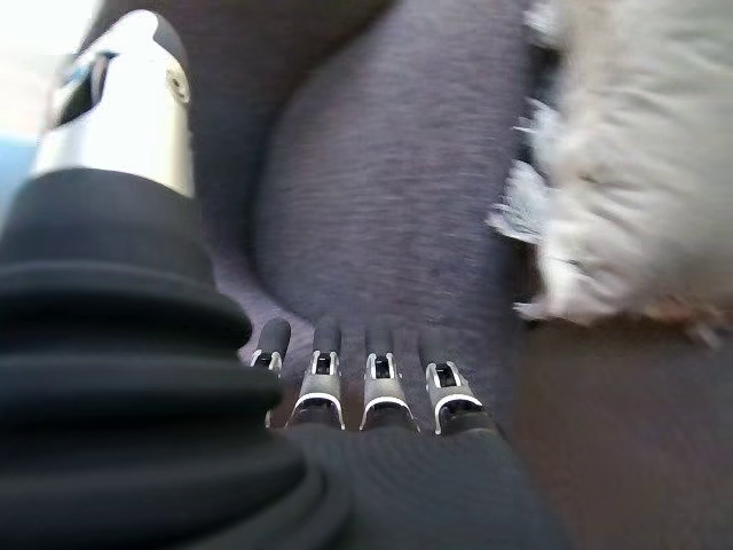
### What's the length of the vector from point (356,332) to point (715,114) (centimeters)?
38.3

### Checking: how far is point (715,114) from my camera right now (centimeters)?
28.5

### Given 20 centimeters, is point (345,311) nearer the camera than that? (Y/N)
N

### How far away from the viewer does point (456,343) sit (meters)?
0.358

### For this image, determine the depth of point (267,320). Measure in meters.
0.527

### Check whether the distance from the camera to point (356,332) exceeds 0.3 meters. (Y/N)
Y

